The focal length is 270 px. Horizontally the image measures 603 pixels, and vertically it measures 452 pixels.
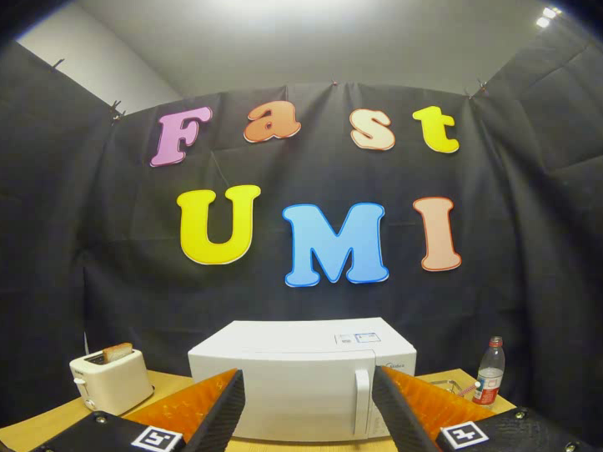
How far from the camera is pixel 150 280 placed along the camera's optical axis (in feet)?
2.842

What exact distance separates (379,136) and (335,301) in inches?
29.30

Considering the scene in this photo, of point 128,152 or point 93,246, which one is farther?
point 128,152

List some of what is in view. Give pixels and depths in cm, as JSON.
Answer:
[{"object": "bottle", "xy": [489, 370], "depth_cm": 38.5}, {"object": "toaster", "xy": [110, 380], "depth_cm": 40.8}, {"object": "vertical handle", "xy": [362, 402], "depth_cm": 35.3}]

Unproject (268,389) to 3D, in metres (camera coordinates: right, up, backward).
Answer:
(-0.057, -0.307, -0.376)

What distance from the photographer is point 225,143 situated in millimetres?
1036

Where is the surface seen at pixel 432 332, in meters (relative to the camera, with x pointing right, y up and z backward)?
(0.441, -0.394, -0.772)

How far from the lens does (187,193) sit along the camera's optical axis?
0.966m

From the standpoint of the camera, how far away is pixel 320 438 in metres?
0.356

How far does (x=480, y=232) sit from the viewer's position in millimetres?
839

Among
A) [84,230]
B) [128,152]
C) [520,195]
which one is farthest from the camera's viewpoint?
[128,152]

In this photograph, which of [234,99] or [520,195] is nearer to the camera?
[520,195]

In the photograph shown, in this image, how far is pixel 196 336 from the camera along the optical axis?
0.816 meters

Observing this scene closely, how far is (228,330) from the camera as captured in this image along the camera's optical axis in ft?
1.839

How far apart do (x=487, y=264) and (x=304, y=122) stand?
3.064 feet

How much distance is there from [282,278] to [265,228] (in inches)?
8.11

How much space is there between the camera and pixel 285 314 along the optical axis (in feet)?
2.793

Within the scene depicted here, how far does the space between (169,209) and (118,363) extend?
657 mm
